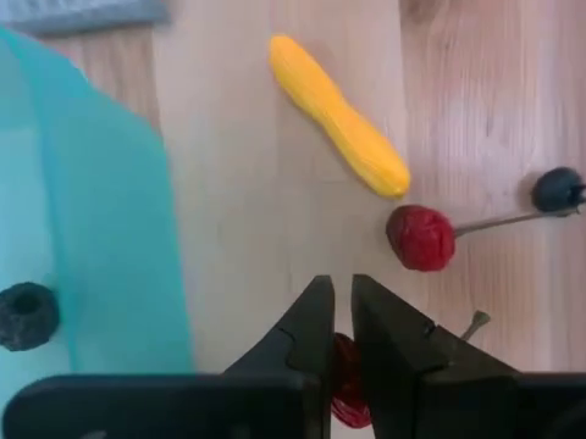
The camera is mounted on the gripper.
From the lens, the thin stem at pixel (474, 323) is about 5 inches away.
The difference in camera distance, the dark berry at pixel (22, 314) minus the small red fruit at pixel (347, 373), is 2 inches.
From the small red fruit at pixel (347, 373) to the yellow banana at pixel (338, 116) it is 3 inches.
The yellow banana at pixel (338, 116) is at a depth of 5 inches.
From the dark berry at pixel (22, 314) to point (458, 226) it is 6 inches.
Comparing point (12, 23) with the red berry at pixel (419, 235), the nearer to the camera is the red berry at pixel (419, 235).
